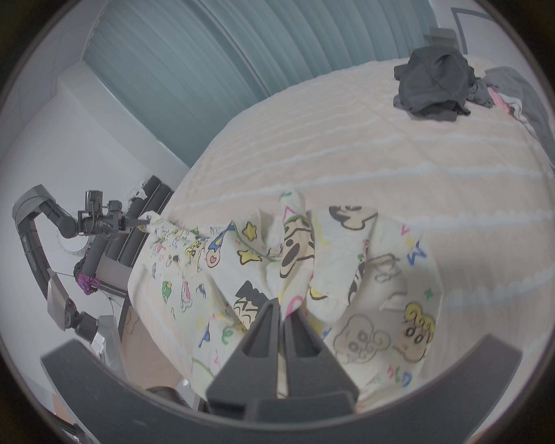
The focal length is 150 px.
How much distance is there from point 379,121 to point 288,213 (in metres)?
0.29

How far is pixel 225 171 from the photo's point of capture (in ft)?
1.45

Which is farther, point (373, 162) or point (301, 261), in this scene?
point (373, 162)

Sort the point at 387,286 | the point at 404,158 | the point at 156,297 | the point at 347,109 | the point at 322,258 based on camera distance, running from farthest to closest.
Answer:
1. the point at 347,109
2. the point at 156,297
3. the point at 404,158
4. the point at 387,286
5. the point at 322,258

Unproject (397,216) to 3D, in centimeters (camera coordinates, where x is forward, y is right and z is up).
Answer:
(13.4, 12.9, 0.6)

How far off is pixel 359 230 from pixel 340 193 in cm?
11.3

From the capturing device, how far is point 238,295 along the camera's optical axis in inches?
4.31

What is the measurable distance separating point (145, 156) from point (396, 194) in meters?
2.50

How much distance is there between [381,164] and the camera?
0.577 ft

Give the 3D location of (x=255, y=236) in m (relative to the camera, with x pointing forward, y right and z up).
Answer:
(0.174, -0.025, -0.016)

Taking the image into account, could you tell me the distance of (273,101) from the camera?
0.77 meters

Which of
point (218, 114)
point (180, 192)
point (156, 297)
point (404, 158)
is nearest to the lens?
point (404, 158)

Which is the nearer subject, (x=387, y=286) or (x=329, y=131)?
(x=387, y=286)

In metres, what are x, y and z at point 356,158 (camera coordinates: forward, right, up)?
(0.206, 0.123, 0.099)

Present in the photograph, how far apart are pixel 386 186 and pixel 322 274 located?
0.15m

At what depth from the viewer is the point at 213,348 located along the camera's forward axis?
112mm

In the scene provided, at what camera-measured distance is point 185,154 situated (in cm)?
187.9

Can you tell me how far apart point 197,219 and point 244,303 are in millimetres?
309

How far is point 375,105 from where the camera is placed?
0.26 m

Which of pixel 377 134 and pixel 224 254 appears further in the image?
pixel 377 134

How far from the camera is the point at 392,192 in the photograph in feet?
0.49

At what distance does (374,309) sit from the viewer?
0.11 metres

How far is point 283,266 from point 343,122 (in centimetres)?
34.1
